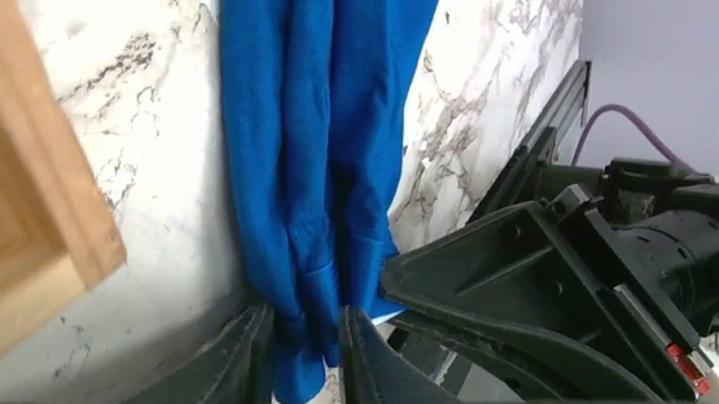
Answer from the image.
Q1. Please say distance from gripper finger tip until the blue cloth at column 327, row 16. Reply in plain English.
A1. Distance from the fingertips to the blue cloth at column 327, row 16: 8.7 cm.

